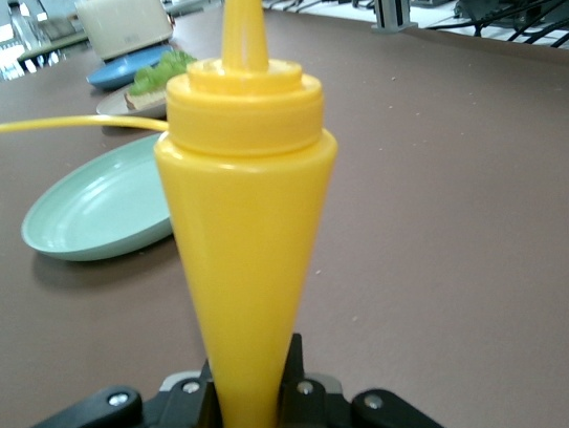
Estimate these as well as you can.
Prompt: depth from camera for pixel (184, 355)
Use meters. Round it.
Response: 0.22 m

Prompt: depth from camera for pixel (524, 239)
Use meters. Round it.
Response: 0.23 m

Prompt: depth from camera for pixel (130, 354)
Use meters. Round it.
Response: 0.24 m

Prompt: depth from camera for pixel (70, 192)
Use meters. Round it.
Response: 0.41 m

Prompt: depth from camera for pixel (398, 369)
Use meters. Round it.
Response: 0.18 m

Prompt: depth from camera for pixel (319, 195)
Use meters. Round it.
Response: 0.09 m

